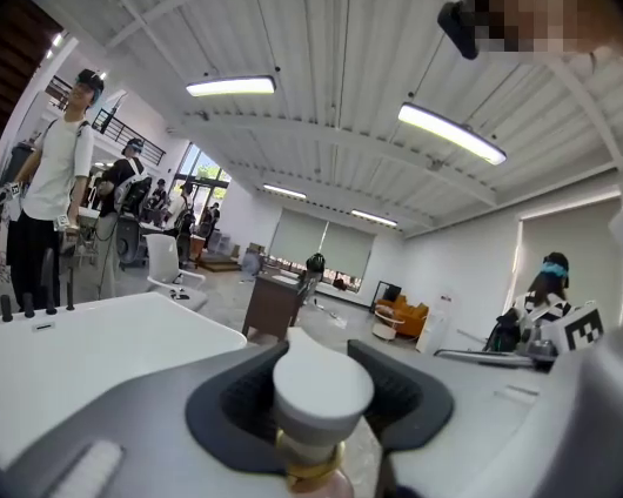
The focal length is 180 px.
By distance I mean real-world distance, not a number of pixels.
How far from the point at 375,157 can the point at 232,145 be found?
287.9 cm

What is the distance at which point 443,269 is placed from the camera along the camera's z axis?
3260 millimetres

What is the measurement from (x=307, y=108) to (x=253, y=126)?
852 mm

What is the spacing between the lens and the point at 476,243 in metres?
2.478

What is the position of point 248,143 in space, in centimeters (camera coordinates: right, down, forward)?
(-124.1, -208.7, 313.3)

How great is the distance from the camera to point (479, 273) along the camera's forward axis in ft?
7.334

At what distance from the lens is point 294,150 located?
3.047m

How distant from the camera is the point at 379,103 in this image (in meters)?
1.552

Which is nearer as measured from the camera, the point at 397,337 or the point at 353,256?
the point at 397,337

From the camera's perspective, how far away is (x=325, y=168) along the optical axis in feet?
11.095

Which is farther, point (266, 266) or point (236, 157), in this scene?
point (266, 266)

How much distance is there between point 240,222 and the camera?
5201 millimetres

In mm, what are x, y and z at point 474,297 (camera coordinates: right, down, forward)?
(2620, 761, 2165)

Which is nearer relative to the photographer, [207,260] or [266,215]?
[207,260]

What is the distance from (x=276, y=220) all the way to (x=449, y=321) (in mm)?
4809

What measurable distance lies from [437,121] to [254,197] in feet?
16.217

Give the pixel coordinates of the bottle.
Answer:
[320, 399]

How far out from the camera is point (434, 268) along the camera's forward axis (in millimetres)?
3637
